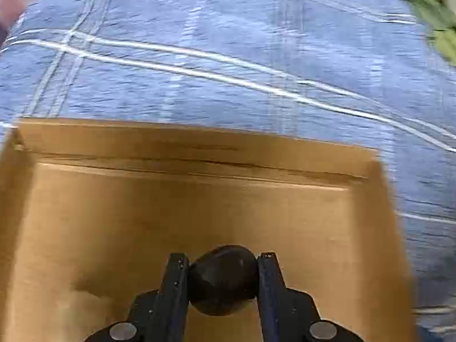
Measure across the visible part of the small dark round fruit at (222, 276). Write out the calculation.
Real span ≈ 2.4 cm
Opposite edges: (221, 246), (224, 316)
Span in the image = √((224 - 221)² + (316 - 246)²) = 70 px
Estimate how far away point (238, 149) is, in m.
0.18
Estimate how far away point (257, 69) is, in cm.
24.3
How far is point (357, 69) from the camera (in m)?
0.27
